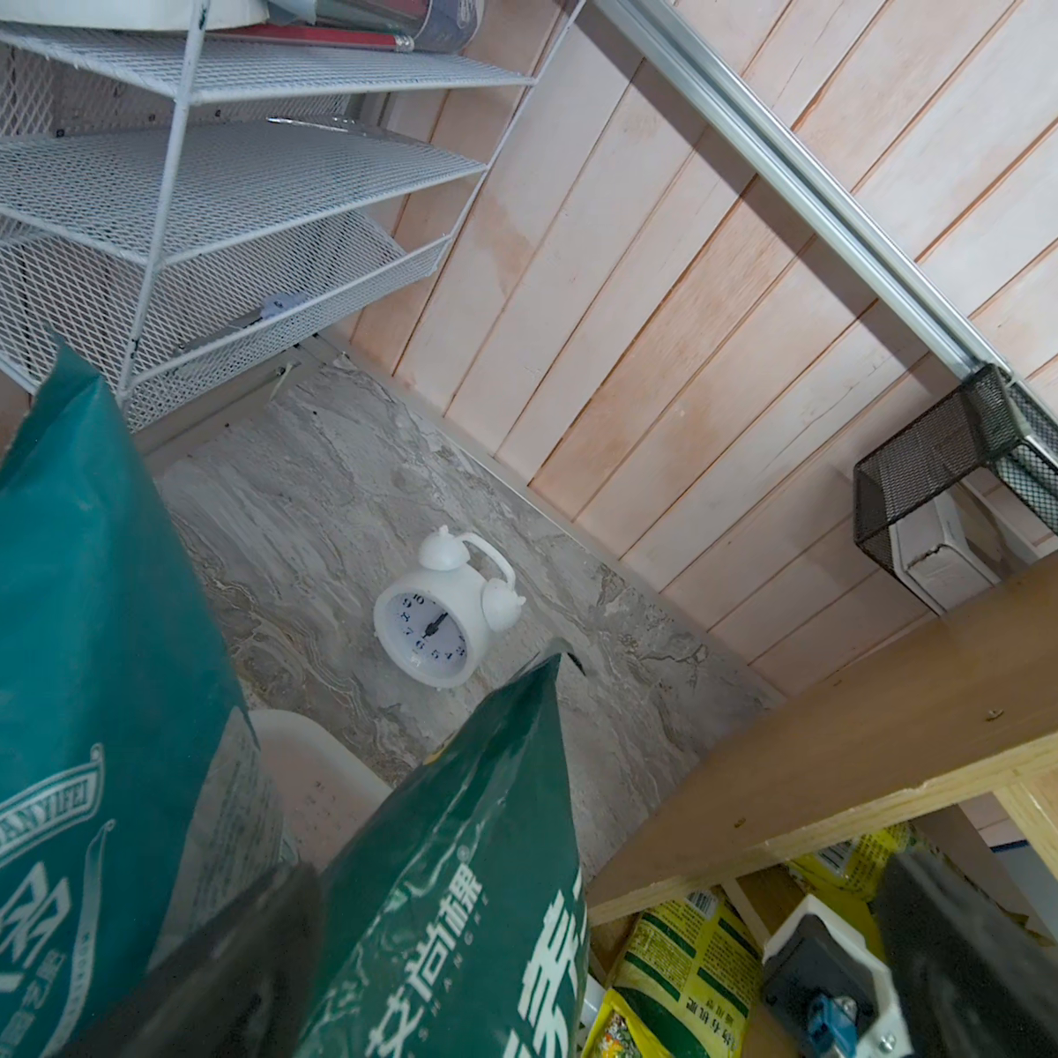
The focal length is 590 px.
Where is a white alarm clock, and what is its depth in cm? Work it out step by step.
Pixel: (442, 611)
Edges: (406, 573), (490, 644)
Apparent span = √((490 - 406)² + (644 - 573)²) = 110 px
Real span ≈ 7.3 cm
Distance from the camera = focal length × real span / apparent span = 590 × 7.3 / 110 = 39.2 cm
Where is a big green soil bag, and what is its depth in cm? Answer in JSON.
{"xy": [25, 806], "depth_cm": 10.8}
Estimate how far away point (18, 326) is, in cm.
29.0
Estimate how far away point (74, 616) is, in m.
0.12
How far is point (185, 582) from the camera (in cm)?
16.0
